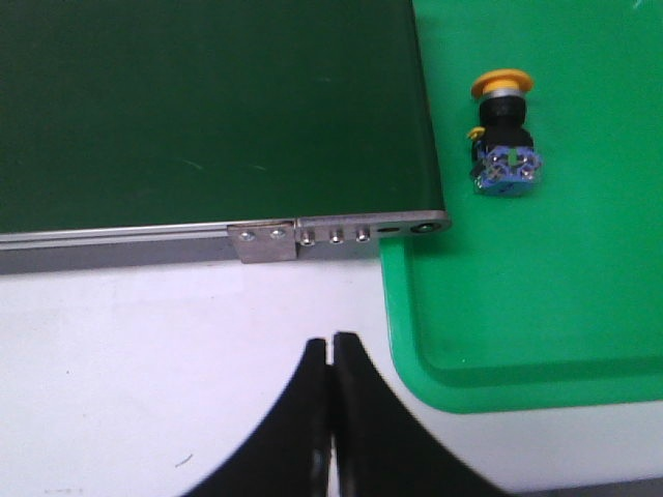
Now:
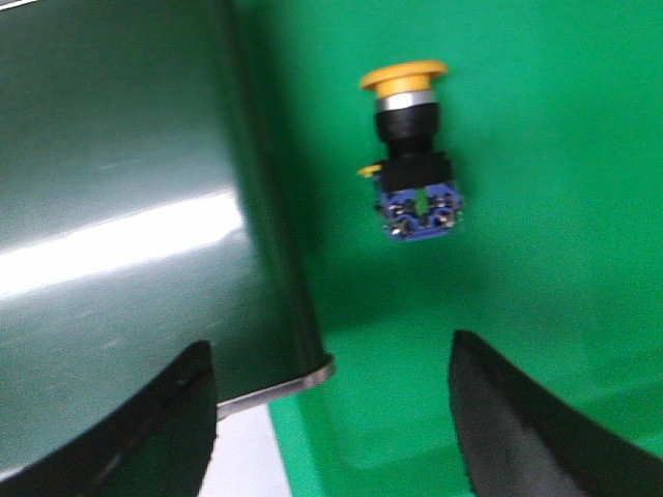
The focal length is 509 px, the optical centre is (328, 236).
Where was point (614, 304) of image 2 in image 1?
[652, 281]
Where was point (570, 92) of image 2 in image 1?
[615, 128]
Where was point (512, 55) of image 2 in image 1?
[574, 98]
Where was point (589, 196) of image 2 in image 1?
[630, 197]
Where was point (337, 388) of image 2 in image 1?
[425, 299]
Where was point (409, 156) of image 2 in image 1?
[505, 127]
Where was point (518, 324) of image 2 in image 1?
[574, 279]
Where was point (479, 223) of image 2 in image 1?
[546, 199]
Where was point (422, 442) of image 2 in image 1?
[490, 359]
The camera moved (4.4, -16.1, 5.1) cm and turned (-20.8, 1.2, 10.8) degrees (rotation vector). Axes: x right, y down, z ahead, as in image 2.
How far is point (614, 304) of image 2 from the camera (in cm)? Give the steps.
In image 1: (652, 281)
Lens distortion: small
Without the rotation = (652, 281) rotated by (20.8, -1.2, -10.8) degrees = (640, 29)
Shift in y = 29 - 304 = -275 px
Pixels from centre = 29 - 236 = -207 px
Depth = (focal length × move down - pixels from centre × move ahead) / shift = (509 × (-16.1) - (-207) × 5.1) / (-275) = (-8194.9 - (-1055.7)) / (-275) = -7139.2 / (-275) = 26.0 cm
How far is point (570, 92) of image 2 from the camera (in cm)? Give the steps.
In image 1: (615, 128)
Lens distortion: small
Without the rotation = (615, 128) rotated by (20.8, -1.2, -10.8) degrees = (604, -153)
Shift in y = -153 - 92 = -245 px
Pixels from centre = -153 - 236 = -389 px
Depth = (focal length × move down - pixels from centre × move ahead) / shift = (509 × (-16.1) - (-389) × 5.1) / (-245) = (-8194.9 - (-1983.9)) / (-245) = -6211 / (-245) = 25.4 cm
